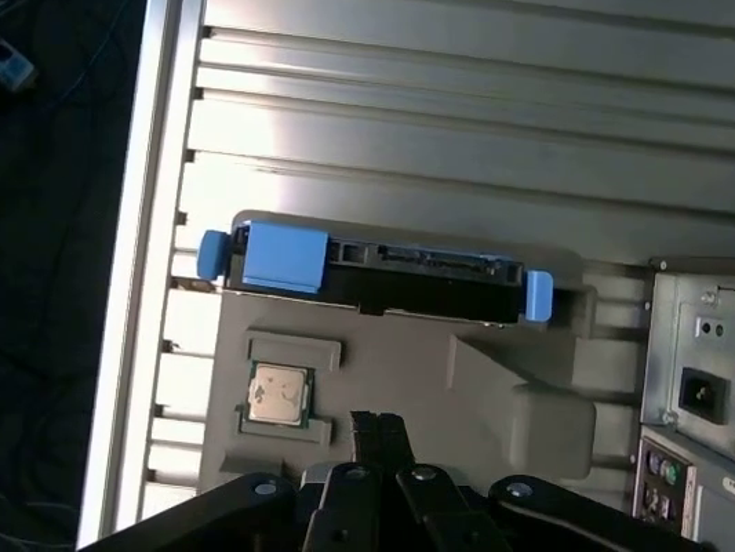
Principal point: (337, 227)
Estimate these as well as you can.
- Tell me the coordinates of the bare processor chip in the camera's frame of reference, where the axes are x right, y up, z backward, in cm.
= (-3.5, -9.9, -32.1)
